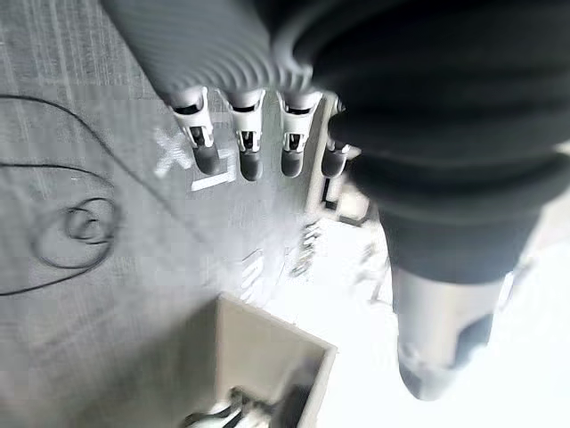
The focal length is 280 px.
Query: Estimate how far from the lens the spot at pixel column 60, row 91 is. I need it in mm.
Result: 621 mm.
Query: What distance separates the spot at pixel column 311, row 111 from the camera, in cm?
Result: 11.2 cm.
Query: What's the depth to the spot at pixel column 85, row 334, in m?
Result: 0.873 m.
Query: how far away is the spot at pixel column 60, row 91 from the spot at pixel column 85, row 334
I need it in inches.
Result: 27.5 in.
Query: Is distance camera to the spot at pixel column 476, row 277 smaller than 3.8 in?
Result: Yes.
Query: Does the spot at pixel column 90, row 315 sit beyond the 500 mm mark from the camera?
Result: Yes.
